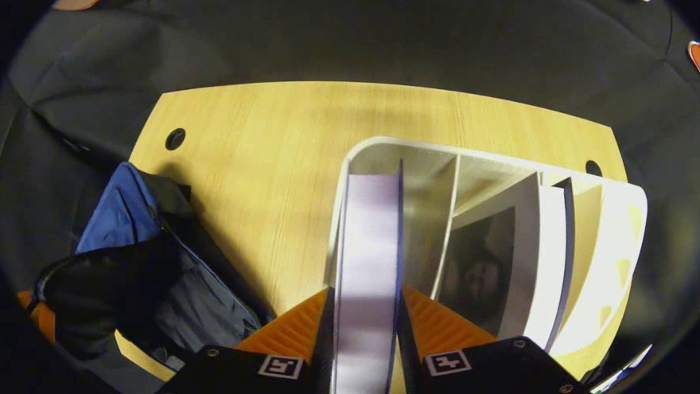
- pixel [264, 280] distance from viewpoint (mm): 333
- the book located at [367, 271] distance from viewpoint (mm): 140
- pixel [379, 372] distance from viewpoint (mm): 118
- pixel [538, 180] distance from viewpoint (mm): 123
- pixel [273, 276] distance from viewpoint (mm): 334
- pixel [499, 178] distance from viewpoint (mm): 212
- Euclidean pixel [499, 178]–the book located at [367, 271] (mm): 165
